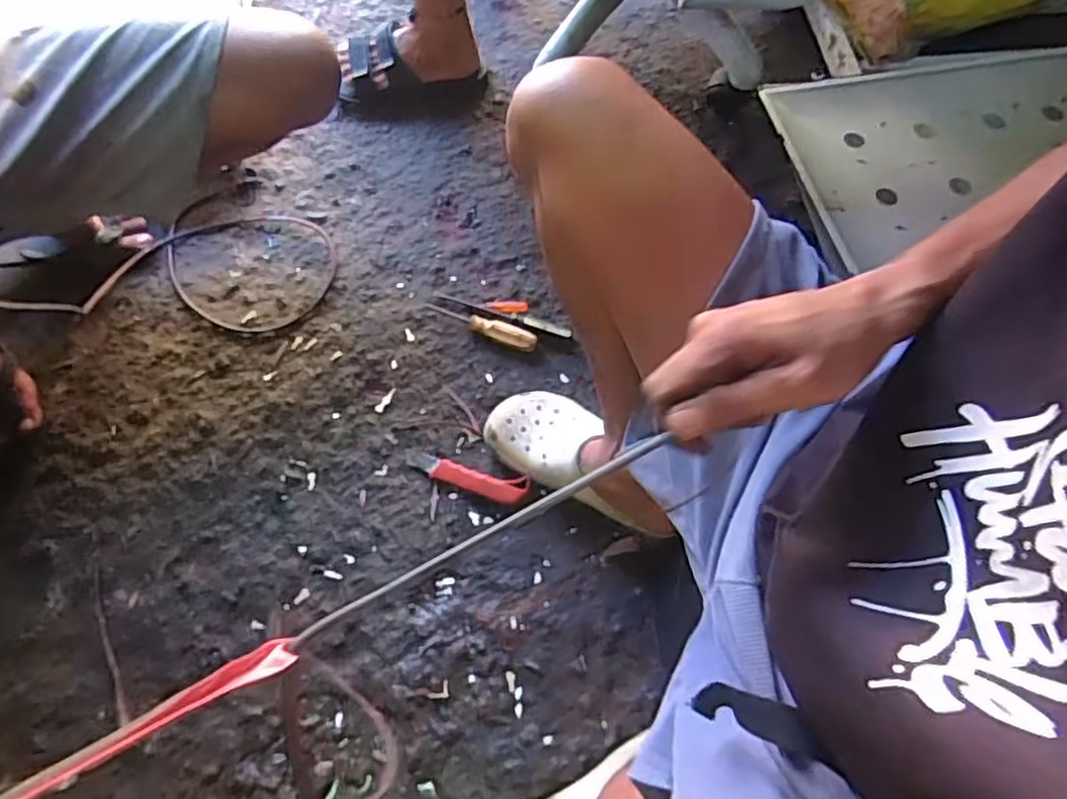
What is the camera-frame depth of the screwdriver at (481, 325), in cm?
91.4
